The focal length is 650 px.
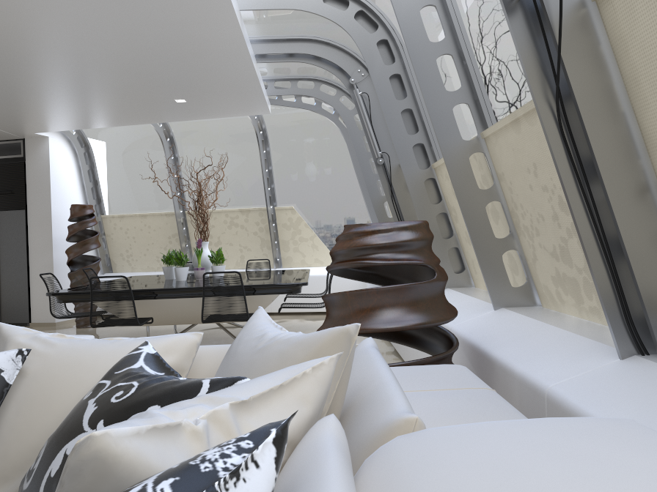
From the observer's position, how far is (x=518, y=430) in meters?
1.02

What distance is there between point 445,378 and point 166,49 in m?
4.57

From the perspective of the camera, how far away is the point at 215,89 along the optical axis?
731 cm

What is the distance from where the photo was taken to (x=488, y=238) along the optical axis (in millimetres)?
3708

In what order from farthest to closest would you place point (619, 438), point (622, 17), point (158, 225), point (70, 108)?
point (158, 225) > point (70, 108) > point (622, 17) > point (619, 438)

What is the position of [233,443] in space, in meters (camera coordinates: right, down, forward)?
(-0.11, 0.24, 0.79)

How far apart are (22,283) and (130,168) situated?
247 centimetres

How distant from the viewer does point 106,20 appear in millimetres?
4955

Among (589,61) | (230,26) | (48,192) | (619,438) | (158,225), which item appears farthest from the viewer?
(158,225)

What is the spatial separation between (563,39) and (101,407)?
5.71ft

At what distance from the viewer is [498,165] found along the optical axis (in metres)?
3.57

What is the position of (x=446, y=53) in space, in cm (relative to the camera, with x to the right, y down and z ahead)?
(68, -110, 369)

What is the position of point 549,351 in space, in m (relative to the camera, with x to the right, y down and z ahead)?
(0.88, 0.42, 2.57)

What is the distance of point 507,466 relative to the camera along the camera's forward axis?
33.9 inches

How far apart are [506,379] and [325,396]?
5.44ft

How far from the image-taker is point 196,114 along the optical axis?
8.67 metres

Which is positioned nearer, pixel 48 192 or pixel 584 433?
pixel 584 433

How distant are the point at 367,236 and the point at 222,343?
5.10 meters

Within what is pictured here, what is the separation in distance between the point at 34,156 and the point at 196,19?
6.12m

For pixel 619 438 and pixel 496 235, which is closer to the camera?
pixel 619 438

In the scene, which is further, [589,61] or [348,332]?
[589,61]

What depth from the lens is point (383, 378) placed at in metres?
1.45

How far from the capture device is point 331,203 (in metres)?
10.3
